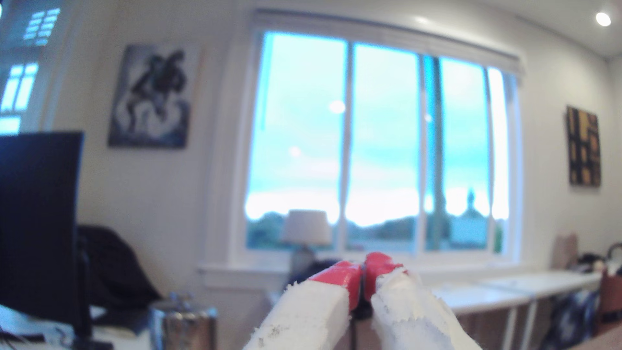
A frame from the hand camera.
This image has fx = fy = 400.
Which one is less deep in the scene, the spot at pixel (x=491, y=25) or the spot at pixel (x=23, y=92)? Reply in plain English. The spot at pixel (x=23, y=92) is closer.
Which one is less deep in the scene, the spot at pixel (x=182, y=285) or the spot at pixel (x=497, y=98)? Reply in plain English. The spot at pixel (x=182, y=285) is closer.
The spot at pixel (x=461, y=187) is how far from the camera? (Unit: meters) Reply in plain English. About 1.63 meters from the camera.
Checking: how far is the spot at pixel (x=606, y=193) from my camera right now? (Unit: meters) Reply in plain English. It's 1.75 meters away.
